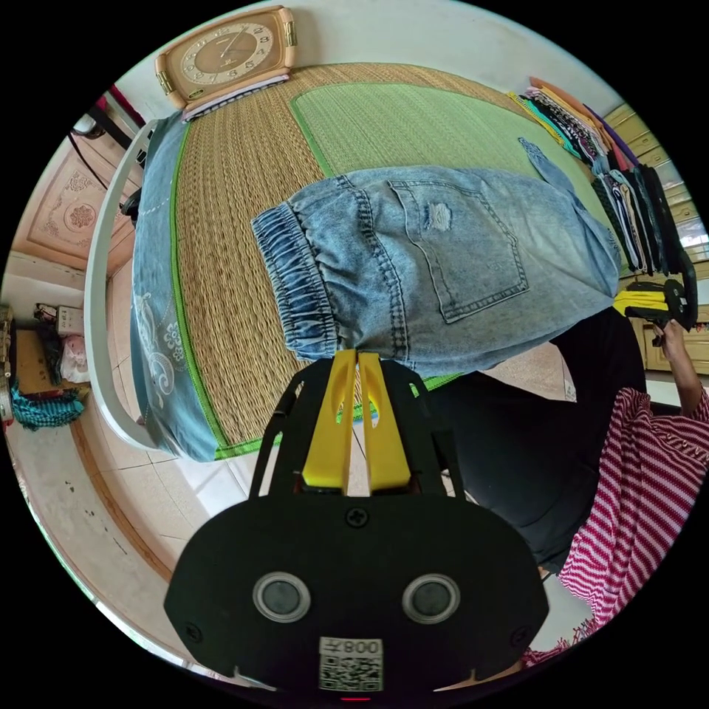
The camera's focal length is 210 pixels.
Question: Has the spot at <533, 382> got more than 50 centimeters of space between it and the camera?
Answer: yes

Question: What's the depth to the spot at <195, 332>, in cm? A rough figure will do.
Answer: ~21 centimeters

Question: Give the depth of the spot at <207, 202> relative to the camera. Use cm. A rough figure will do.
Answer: ~21 centimeters

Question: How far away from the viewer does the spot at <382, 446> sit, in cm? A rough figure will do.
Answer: ~7 centimeters

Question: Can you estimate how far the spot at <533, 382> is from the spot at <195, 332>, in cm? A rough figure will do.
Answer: ~128 centimeters

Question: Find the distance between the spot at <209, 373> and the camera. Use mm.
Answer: ~214 millimeters

